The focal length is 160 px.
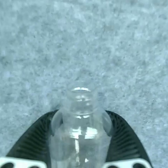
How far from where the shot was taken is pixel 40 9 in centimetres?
10.3

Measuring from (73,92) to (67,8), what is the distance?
5.8cm

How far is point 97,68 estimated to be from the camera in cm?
11.6

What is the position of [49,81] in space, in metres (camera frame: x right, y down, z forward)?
(-0.026, -0.002, 0.118)

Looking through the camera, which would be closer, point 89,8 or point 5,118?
point 89,8

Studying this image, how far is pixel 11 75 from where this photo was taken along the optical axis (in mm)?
116

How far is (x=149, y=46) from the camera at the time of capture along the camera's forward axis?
112 mm

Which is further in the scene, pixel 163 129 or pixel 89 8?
pixel 163 129

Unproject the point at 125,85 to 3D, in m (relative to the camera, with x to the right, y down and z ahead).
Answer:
(0.032, 0.001, 0.121)

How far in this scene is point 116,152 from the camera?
82mm

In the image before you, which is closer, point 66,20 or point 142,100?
point 66,20

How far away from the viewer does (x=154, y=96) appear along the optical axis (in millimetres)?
125

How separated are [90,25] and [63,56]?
2.8 centimetres

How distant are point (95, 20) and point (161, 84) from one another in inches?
2.74

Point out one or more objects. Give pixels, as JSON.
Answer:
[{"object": "uncapped clear bottle", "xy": [80, 133]}]

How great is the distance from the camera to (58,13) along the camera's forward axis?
0.104 meters

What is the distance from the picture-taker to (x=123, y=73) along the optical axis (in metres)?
0.118
